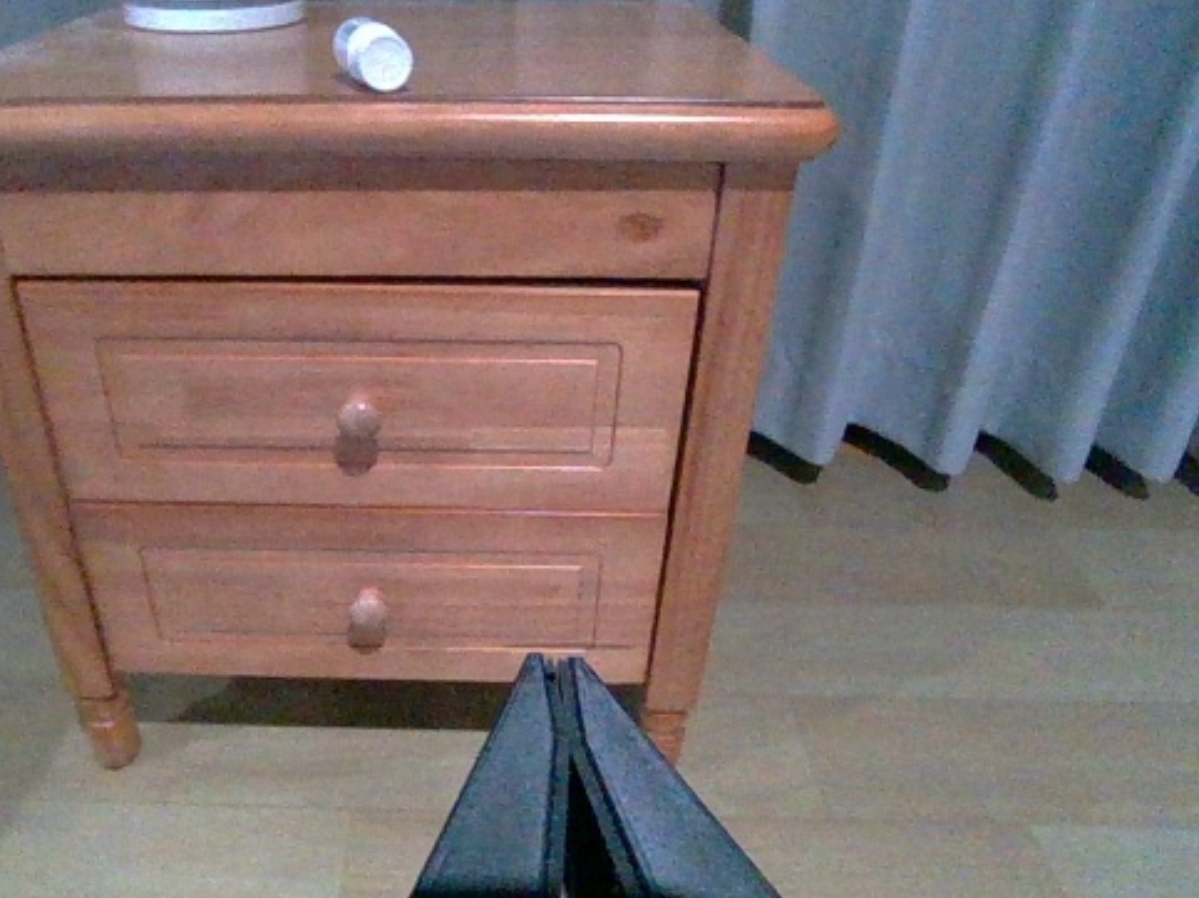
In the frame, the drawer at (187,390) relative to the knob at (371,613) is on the left.
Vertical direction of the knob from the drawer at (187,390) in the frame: down
